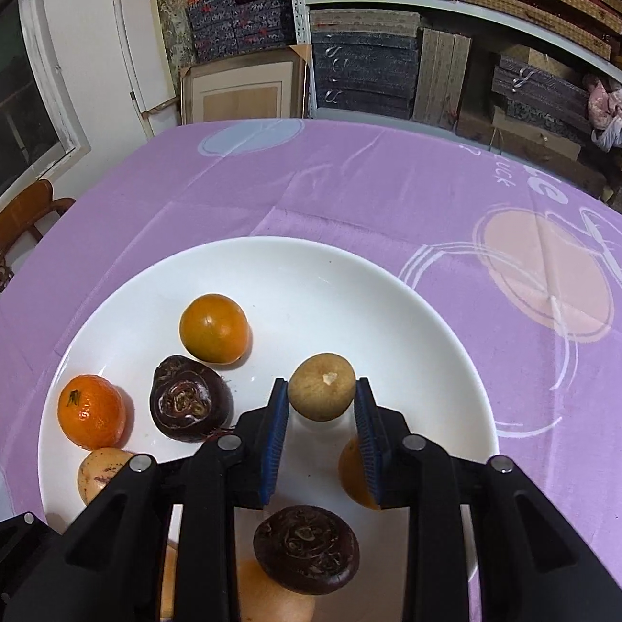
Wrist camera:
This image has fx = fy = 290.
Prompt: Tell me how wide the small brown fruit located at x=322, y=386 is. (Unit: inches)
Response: 1.0 inches

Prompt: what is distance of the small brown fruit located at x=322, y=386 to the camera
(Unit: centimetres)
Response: 11.0 centimetres

